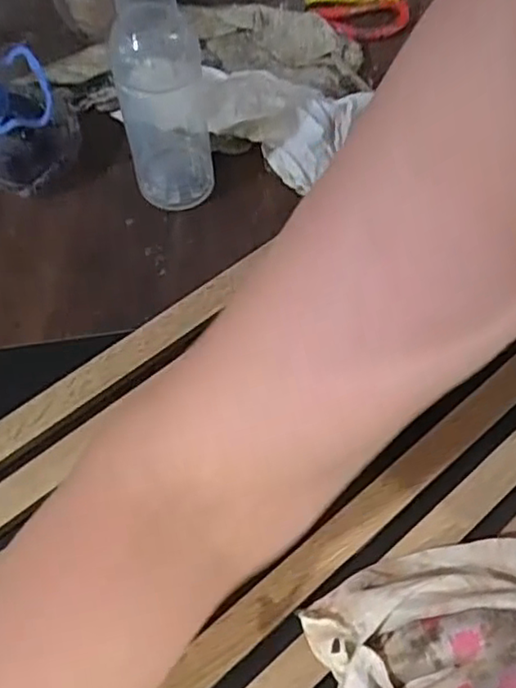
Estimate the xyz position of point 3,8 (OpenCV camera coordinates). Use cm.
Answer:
(-26.5, -34.9, 72.6)

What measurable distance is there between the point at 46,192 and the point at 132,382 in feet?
0.890

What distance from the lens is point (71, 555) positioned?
225 mm

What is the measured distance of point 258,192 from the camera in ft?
1.867

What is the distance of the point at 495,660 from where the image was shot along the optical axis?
0.240 m

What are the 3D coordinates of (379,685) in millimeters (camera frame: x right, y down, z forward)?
(51, 143, 257)

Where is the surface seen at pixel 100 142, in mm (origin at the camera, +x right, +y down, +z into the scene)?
(-137, -175, 593)

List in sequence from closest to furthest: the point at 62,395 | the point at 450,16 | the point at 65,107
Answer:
the point at 450,16
the point at 62,395
the point at 65,107

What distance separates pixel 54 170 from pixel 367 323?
1.422 ft

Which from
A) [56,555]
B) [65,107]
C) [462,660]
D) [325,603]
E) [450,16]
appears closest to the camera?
[450,16]

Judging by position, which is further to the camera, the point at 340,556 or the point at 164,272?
the point at 164,272

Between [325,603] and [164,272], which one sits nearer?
[325,603]

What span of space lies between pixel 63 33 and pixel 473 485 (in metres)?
0.580

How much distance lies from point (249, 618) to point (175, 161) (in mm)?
396

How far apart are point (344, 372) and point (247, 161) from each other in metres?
0.421

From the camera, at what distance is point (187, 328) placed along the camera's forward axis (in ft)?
1.235

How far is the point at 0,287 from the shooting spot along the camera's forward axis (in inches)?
20.97

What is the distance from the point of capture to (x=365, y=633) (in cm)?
26.8

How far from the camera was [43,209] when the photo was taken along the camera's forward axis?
56.1 cm

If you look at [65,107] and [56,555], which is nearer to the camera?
[56,555]

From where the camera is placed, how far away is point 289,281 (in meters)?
0.217

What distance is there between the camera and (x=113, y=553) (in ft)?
0.740

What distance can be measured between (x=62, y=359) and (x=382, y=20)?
466 millimetres
